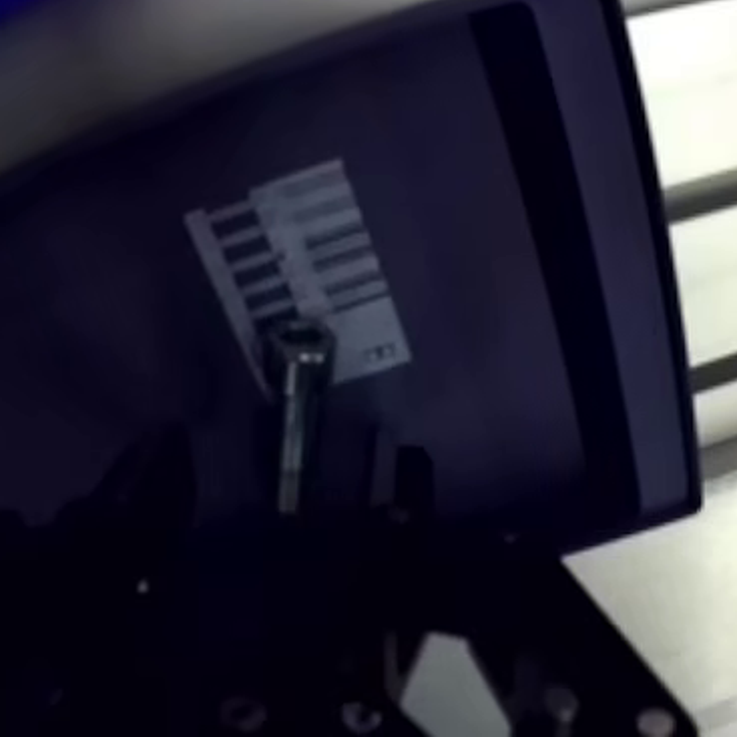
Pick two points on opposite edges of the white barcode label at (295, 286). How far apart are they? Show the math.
Real size ≈ 3.5 cm
Endpoints: (228, 313), (376, 256)
Size in the image = sqrt((376 - 228)^2 + (313 - 256)^2) = 159 px
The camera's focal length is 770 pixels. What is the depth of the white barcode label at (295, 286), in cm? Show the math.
Depth = focal length * real size / size in the image = 770 * 3.5 / 159 = 16.9 cm
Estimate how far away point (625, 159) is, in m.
0.134
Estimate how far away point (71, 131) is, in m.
0.149
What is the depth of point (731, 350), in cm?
19.0
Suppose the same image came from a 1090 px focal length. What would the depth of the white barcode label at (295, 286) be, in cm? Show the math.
Depth = focal length * real size / size in the image = 1090 * 3.5 / 159 = 24.0 cm
